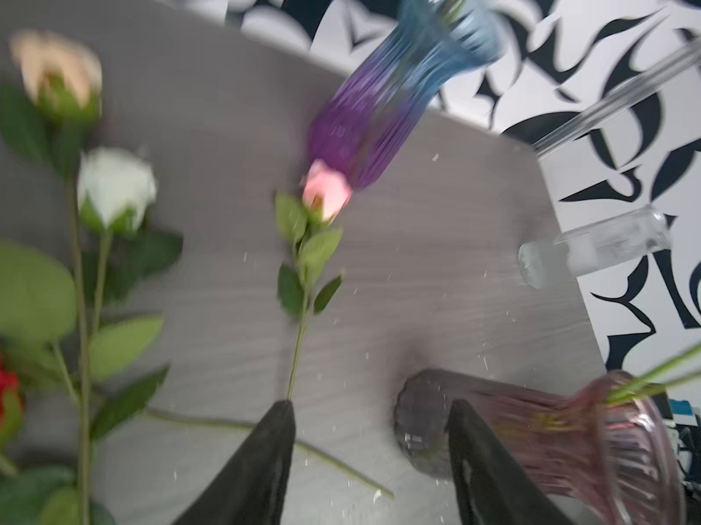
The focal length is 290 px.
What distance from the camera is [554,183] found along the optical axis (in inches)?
29.52

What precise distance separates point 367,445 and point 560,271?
1.458 ft

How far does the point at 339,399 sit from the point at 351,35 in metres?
0.488

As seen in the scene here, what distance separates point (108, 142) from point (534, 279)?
65.0cm

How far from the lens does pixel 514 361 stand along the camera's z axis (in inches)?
18.34

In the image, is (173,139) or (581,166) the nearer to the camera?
(173,139)

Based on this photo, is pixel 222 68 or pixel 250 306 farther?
pixel 222 68

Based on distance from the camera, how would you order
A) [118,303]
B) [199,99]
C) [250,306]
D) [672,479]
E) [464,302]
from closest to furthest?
1. [672,479]
2. [118,303]
3. [250,306]
4. [199,99]
5. [464,302]

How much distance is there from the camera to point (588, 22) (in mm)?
463

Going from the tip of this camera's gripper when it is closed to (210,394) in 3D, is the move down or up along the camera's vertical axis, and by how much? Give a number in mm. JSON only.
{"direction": "down", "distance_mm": 59}

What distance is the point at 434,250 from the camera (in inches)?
17.69

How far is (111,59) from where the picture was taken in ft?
0.988

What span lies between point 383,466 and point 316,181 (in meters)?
0.300

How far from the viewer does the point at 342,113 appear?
31.1 centimetres

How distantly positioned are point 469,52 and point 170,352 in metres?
0.328

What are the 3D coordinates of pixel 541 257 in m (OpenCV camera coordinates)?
(0.360, -0.010, 0.529)

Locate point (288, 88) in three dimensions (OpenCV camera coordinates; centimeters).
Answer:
(-8.3, -22.3, 39.9)

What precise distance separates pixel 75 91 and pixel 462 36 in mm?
335

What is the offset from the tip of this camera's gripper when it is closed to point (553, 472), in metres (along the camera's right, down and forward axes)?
(0.136, 0.089, 0.105)

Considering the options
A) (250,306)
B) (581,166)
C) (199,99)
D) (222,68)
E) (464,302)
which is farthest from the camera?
(581,166)

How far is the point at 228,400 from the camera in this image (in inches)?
10.71

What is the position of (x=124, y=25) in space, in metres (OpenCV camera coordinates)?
(-0.237, -0.234, 0.317)

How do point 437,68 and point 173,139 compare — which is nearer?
point 437,68

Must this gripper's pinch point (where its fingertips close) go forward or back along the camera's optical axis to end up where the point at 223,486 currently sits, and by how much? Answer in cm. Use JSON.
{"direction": "back", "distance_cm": 3.2}

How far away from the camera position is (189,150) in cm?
31.2

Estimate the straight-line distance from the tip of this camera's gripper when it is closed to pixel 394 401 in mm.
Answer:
278

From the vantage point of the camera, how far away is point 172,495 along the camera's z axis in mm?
239
